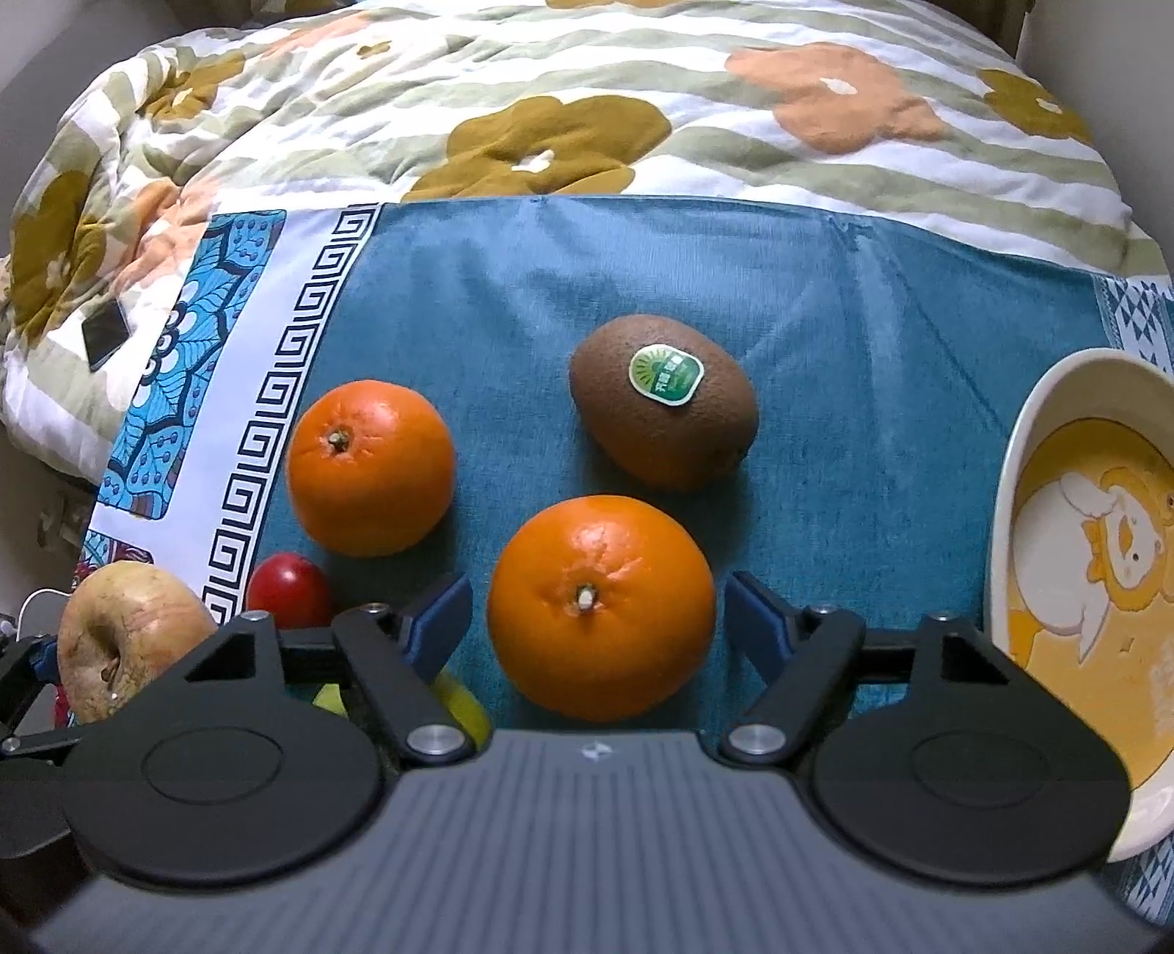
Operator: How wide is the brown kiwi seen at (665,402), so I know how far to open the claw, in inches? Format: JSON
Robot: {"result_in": 2.4}
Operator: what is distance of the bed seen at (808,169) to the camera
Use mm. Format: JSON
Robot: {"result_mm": 504}
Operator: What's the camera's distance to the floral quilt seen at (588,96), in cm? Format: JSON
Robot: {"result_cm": 55.2}
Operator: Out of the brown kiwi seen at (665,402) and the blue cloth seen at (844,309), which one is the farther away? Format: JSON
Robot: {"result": "blue cloth"}
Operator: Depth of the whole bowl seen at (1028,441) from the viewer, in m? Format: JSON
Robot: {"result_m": 0.141}
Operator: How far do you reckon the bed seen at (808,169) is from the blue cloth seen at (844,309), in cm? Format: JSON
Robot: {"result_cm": 41.1}
